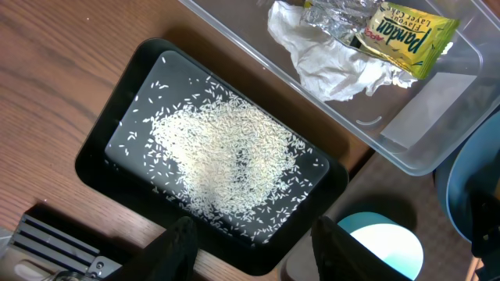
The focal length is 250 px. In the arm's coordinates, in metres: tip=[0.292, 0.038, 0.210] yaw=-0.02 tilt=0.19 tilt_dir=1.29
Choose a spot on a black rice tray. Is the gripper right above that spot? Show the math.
Black rice tray: pixel (167, 85)
Going straight down, the gripper lands at: (242, 119)
Offset right in the image ≈ -0.086 m
Offset up in the image ≈ 0.039 m
Image right, in the arm's axes = (cos(yaw), sin(yaw)) = (cos(-0.02), sin(-0.02)) = (1.000, -0.020)
Image up, in the arm's axes = (-sin(yaw), cos(yaw)) = (0.020, 1.000)
Move = offset right × image right + offset up × image up = -0.086 × (1.000, -0.020) + 0.039 × (0.020, 1.000) = (-0.085, 0.041) m
Target = tip + move = (0.292, 0.038) + (-0.085, 0.041) = (0.207, 0.079) m
Length of the move = √((-0.085)² + 0.041²) = 0.094 m
Lined up (within 0.02 m)? 0.094 ≥ 0.02, so no
